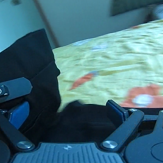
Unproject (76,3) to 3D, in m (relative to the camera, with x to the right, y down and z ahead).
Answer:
(-0.034, -0.789, 1.323)

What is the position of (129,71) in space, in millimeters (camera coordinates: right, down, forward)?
(123, -23, 360)

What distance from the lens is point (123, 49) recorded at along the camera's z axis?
481 mm

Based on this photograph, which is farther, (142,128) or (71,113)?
(71,113)

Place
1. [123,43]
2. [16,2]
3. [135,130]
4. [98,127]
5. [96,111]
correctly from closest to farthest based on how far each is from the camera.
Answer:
[135,130] < [98,127] < [96,111] < [123,43] < [16,2]

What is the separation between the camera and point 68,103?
0.326 metres

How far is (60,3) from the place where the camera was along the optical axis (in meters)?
1.366

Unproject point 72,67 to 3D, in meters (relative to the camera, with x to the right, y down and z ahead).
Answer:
(-0.034, -0.052, 0.525)

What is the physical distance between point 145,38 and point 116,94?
297 mm

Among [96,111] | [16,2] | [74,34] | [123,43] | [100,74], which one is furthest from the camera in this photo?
[74,34]

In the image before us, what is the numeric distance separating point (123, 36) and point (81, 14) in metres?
0.950

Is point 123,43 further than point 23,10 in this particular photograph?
No

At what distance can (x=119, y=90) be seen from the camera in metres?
0.318

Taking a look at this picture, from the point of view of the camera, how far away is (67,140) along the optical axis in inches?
9.47

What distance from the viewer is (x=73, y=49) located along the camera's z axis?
0.695m

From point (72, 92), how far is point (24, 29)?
111.7 cm

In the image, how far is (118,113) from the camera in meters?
0.110

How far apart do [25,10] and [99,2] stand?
74.6 centimetres

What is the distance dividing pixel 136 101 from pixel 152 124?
192 mm

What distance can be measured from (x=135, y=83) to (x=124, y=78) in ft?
0.126

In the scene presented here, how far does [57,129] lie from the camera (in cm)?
27.4

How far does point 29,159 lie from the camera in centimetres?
4.9

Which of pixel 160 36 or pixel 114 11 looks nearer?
pixel 160 36
